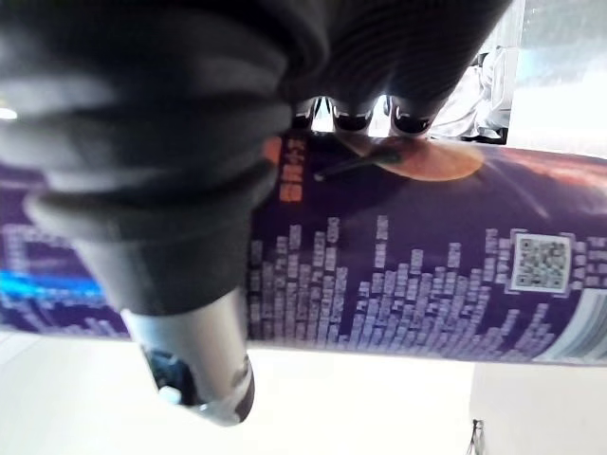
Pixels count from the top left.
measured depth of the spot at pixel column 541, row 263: 8 centimeters
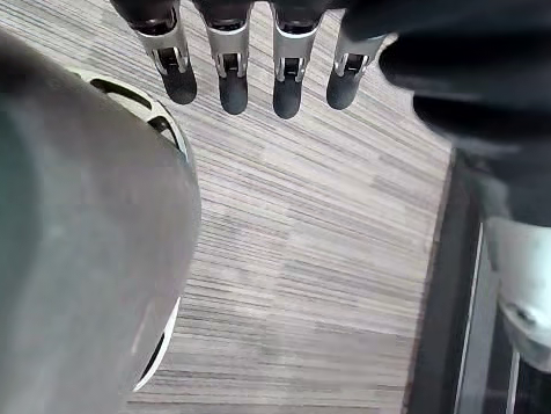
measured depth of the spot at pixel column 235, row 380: 68 centimeters
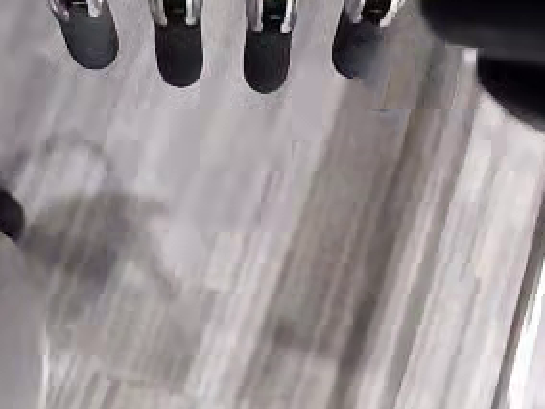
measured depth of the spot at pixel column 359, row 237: 75 centimeters
